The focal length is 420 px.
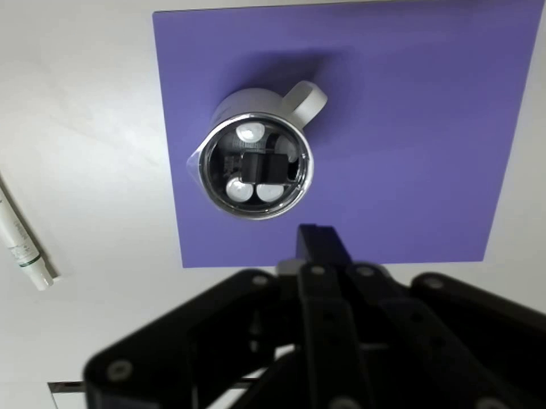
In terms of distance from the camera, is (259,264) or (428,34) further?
(259,264)

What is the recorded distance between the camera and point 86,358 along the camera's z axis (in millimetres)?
525

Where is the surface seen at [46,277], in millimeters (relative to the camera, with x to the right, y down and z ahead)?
(-254, 82, 453)

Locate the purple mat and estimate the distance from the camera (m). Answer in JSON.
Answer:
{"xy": [417, 130], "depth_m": 0.415}

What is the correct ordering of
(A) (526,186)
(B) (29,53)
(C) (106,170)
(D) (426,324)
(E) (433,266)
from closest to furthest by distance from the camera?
(D) (426,324)
(B) (29,53)
(C) (106,170)
(A) (526,186)
(E) (433,266)

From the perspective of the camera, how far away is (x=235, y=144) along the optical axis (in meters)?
0.32

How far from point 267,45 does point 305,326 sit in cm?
32.6

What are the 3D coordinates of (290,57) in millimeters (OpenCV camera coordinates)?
(16, -133, 378)

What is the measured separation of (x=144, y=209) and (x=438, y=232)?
1.047 ft

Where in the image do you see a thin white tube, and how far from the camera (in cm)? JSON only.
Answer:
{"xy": [7, 224], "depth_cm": 41.7}

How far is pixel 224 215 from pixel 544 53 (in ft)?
1.09

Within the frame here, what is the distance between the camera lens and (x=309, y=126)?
0.41m

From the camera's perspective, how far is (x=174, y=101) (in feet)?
1.28

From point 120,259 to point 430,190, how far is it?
1.130ft

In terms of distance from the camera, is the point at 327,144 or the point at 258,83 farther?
the point at 327,144

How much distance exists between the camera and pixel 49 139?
0.40 meters

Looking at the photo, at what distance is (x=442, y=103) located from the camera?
404 mm

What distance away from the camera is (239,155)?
0.32 meters

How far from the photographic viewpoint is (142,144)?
40.6cm
